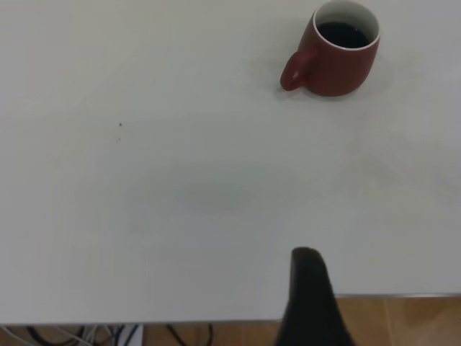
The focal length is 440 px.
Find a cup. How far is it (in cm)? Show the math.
Pixel: (334, 54)
Endpoints: (302, 36), (369, 72)
Size in the image = √((369 − 302)² + (72 − 36)²) = 76 px
Real size ≈ 9.2 cm
Distance = focal length × real size / size in the image = 440 × 9.2 / 76 = 53.3 cm
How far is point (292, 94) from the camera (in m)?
0.568
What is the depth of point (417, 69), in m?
0.592
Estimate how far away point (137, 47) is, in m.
0.593
